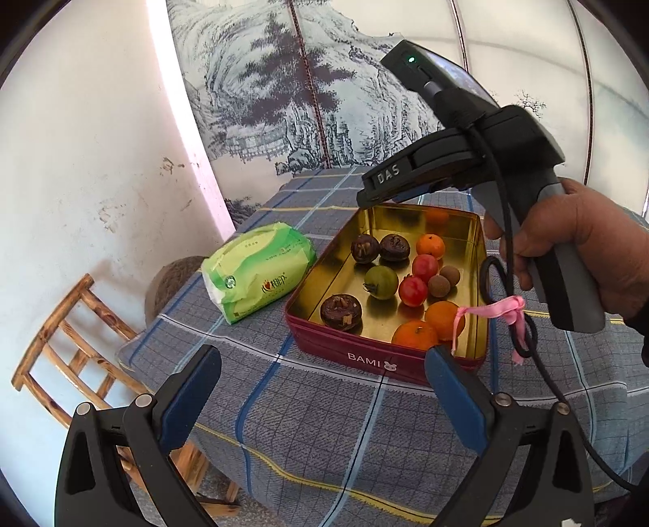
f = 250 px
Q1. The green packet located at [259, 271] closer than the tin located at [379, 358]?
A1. no

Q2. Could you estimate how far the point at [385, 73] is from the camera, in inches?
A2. about 21.5 inches

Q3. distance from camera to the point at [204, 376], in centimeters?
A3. about 8.6 centimeters

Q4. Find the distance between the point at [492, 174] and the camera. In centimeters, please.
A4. about 9.5 centimeters

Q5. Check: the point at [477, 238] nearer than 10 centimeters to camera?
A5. no

